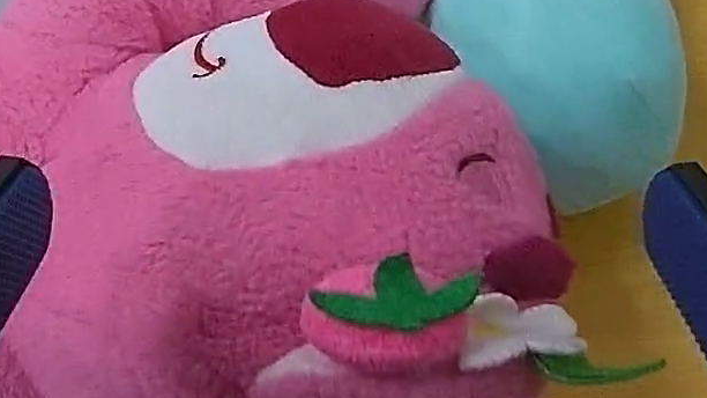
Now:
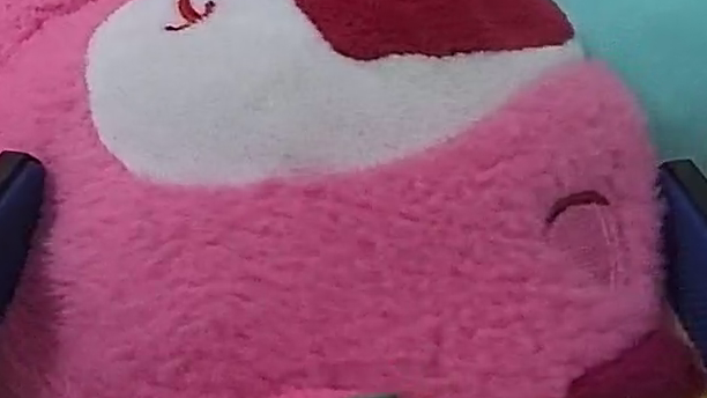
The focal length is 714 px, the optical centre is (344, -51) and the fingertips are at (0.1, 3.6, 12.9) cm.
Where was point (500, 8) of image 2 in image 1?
[414, 50]
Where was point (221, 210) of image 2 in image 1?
[265, 181]
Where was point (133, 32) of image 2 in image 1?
[166, 81]
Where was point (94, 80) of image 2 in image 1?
[144, 113]
